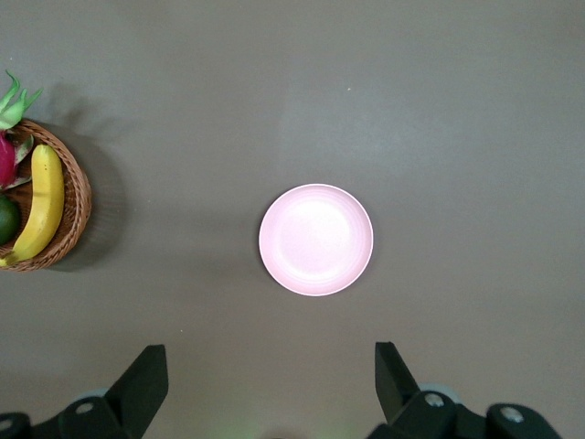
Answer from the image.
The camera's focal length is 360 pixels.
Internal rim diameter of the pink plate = 179 millimetres
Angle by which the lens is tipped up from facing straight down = 8°
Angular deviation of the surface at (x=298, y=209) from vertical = 86°
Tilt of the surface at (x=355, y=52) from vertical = 90°
